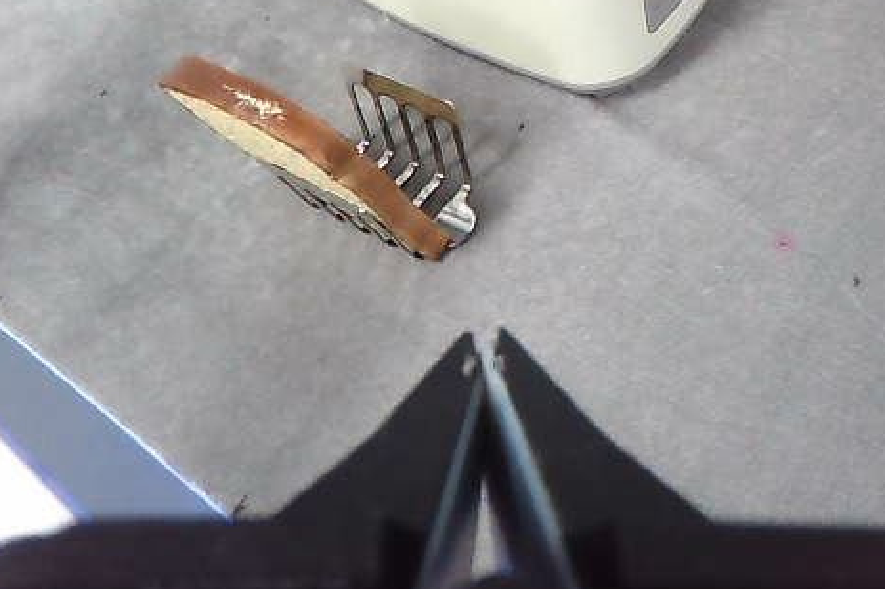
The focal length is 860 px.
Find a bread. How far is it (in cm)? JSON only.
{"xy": [251, 113], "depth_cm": 34.1}
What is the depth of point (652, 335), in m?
0.411
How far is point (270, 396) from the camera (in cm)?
43.9
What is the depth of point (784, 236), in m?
0.422
